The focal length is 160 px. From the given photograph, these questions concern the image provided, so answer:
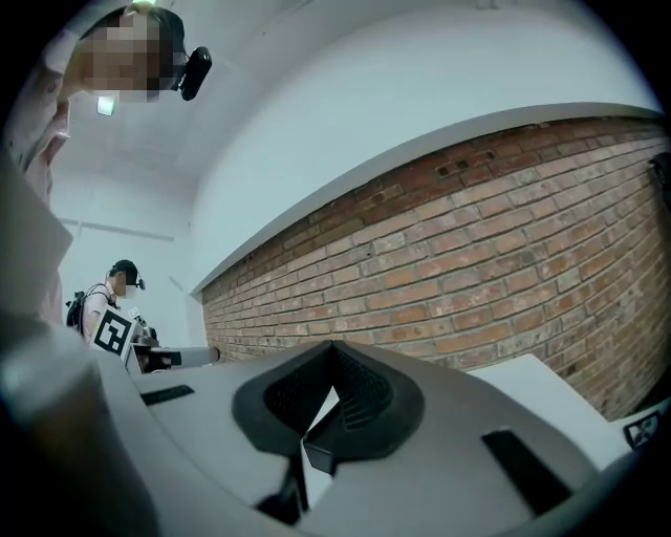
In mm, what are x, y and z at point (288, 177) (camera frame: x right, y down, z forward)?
(-199, -356, 584)

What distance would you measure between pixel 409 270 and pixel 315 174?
1.486 ft

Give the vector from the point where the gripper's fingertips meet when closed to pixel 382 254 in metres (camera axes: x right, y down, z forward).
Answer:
(0.155, -0.088, 0.407)

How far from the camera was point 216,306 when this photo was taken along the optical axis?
3.916ft

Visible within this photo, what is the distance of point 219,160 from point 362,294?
75.66 inches

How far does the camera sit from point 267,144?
72.9 cm

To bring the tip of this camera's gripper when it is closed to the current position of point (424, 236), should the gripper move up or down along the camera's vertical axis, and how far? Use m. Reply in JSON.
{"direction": "up", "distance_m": 0.140}

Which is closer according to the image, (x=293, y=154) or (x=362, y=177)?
(x=362, y=177)

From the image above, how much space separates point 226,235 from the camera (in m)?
0.847

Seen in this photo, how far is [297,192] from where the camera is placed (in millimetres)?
547

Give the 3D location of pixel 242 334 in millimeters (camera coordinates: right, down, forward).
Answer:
(-637, 466, 918)

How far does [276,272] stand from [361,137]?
2.267ft

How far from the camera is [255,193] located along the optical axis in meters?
0.711

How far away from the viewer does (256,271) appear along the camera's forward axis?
879 mm

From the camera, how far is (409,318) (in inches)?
17.61

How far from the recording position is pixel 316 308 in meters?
0.629

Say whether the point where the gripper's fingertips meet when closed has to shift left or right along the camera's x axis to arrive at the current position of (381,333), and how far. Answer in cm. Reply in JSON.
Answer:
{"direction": "right", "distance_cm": 15.0}

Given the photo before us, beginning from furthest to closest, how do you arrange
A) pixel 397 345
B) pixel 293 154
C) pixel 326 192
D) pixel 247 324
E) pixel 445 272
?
pixel 247 324
pixel 293 154
pixel 326 192
pixel 397 345
pixel 445 272

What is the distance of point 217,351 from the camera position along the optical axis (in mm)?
191

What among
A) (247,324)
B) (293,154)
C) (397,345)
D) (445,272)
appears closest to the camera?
(445,272)

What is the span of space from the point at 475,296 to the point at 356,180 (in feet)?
1.683

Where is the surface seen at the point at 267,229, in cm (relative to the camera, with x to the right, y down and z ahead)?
(-31.2, -16.0, 66.5)

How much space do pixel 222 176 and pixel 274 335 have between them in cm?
133.8

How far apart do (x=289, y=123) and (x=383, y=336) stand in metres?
1.075

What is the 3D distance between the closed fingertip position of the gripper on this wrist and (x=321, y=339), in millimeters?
556

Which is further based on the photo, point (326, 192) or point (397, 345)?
point (326, 192)

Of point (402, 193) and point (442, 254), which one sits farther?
point (402, 193)
